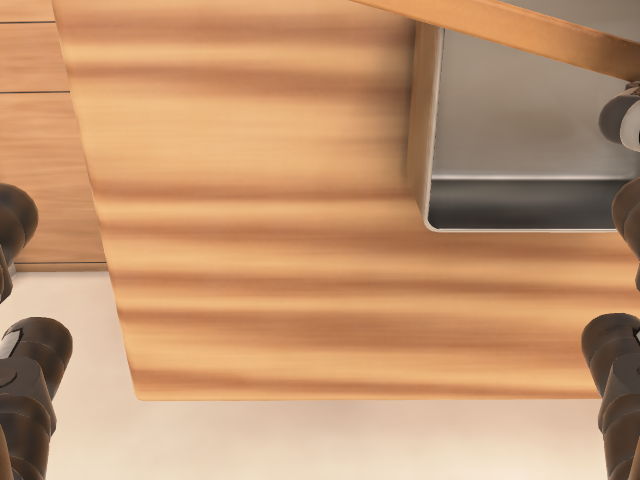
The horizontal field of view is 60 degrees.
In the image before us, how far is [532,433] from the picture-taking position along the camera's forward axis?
0.885 metres

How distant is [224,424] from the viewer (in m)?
0.914

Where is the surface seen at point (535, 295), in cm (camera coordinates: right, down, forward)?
(18.4, 4.7, 47.1)

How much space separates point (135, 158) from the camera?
16.58 inches

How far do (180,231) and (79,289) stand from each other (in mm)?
984

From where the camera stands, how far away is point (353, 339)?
0.493 meters

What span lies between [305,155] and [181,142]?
94 mm

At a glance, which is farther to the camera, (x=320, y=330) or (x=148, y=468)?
(x=148, y=468)

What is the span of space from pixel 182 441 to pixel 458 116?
0.709 meters

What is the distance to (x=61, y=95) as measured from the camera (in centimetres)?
119.5

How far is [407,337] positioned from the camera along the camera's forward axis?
0.492 m

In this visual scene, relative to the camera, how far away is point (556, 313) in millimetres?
479

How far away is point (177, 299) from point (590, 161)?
0.350m

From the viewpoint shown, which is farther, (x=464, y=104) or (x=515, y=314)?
(x=515, y=314)

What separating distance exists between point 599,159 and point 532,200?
2.95 inches

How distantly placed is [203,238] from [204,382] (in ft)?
0.494

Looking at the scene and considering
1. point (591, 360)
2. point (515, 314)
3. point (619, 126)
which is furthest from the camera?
point (515, 314)

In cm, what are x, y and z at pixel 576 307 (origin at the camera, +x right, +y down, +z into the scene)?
(22.1, 5.8, 47.6)

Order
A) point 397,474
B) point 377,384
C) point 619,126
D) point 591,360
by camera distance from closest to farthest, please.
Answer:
point 591,360
point 619,126
point 377,384
point 397,474

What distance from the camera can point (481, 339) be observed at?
49.2cm

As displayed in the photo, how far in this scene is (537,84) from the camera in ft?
1.281

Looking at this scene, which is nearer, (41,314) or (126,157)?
(126,157)

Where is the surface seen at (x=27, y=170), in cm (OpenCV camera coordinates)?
(-67.3, -16.0, 127.2)
